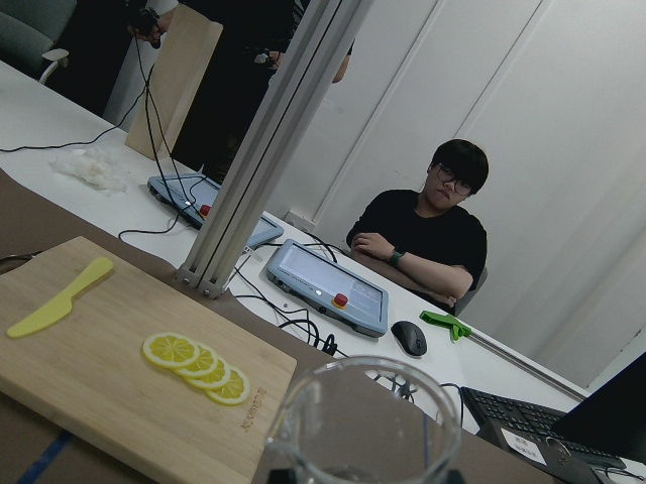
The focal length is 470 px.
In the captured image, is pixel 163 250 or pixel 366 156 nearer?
pixel 163 250

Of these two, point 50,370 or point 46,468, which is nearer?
point 46,468

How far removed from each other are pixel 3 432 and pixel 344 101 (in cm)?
223.6

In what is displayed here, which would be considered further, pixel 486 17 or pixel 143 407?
pixel 486 17

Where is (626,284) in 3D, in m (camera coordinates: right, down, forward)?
(1.369, 0.202, 2.110)

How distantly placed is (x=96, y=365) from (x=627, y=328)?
2.199 meters

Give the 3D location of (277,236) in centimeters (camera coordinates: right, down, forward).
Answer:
(-11.8, -1.0, 116.6)

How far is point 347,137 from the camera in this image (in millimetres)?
2452

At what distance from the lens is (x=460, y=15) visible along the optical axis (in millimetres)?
2215

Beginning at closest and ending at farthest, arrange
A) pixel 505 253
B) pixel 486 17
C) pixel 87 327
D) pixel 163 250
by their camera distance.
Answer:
1. pixel 87 327
2. pixel 163 250
3. pixel 486 17
4. pixel 505 253

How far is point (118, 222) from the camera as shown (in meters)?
0.916

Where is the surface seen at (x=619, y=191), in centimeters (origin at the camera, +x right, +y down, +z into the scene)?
(149.6, -25.1, 236.2)

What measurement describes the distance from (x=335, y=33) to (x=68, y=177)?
0.705 m

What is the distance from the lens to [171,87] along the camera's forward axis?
3.943 ft

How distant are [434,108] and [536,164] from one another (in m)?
0.600

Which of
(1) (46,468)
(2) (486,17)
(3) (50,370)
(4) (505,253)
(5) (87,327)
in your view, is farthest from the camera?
(4) (505,253)

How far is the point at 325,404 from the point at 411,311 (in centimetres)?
100.1

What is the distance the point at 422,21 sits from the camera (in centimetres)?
224.3

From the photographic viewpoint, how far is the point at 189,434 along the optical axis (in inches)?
17.01

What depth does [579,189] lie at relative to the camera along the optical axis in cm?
239.3

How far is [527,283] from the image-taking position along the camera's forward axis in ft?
8.425

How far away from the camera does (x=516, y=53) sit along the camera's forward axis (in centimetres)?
223.2

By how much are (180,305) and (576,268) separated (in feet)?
7.649
